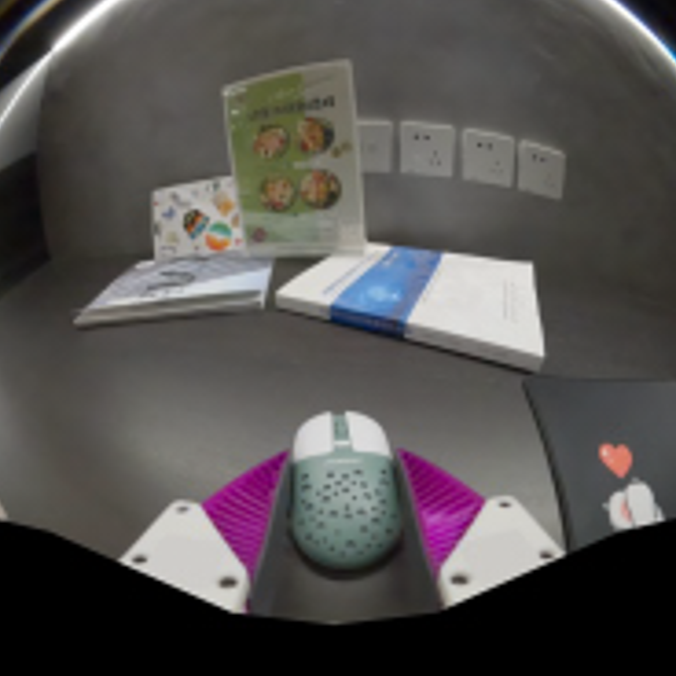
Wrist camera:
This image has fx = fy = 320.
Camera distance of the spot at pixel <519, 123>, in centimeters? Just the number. 37.1
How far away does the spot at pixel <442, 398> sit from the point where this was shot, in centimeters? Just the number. 25.2
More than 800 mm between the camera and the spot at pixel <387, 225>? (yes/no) no
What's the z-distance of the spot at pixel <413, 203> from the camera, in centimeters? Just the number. 49.5
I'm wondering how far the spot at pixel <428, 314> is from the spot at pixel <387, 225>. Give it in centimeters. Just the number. 26.3
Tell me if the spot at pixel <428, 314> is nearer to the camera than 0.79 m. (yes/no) yes
